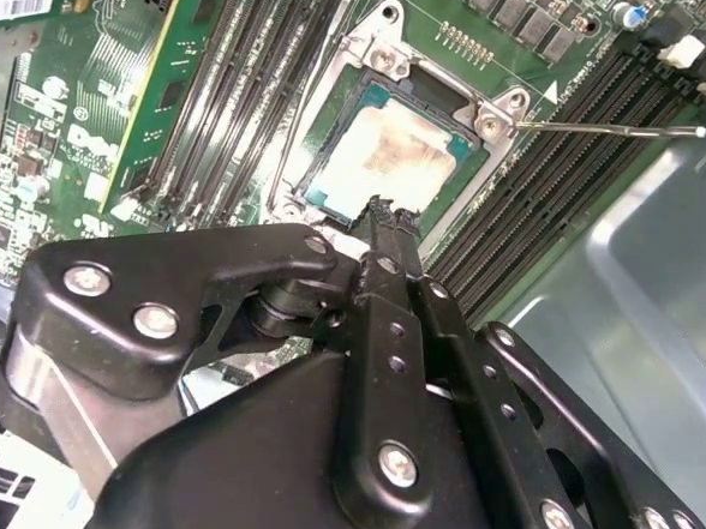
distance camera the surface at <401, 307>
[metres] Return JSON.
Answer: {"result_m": 0.108}
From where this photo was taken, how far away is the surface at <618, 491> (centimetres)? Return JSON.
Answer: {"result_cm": 8.7}
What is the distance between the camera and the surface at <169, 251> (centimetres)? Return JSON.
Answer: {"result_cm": 8.4}
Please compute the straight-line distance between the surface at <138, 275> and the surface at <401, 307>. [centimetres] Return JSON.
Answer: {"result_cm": 5.6}
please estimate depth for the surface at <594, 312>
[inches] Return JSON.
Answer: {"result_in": 7.3}
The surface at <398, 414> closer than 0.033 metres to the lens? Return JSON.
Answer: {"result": false}
